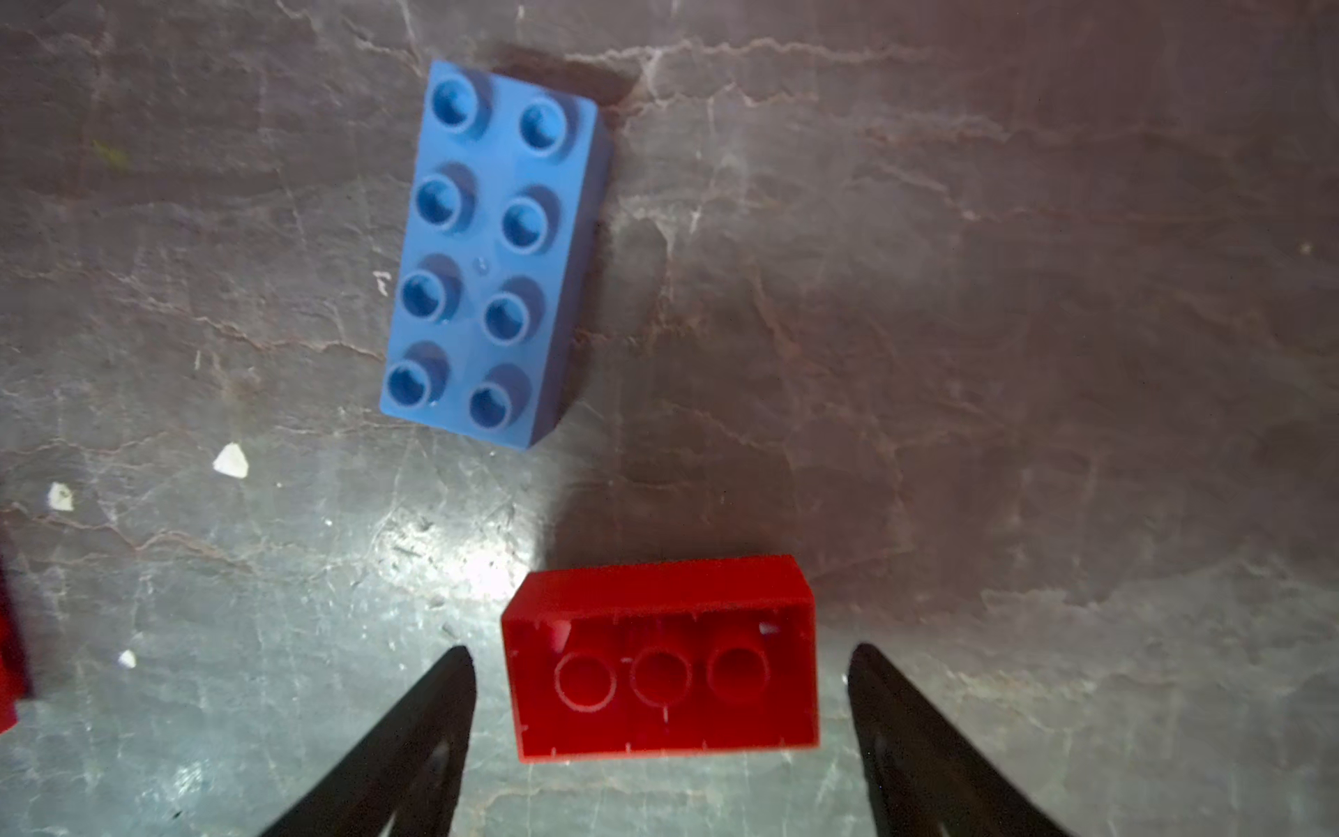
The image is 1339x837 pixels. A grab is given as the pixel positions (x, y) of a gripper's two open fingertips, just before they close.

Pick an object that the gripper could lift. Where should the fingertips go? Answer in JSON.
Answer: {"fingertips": [[389, 241], [629, 307]]}

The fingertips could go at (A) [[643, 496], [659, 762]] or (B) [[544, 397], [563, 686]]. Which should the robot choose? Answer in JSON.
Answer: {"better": "A", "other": "finger_hits_object"}

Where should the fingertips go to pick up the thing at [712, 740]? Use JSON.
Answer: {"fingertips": [[662, 763], [663, 487]]}

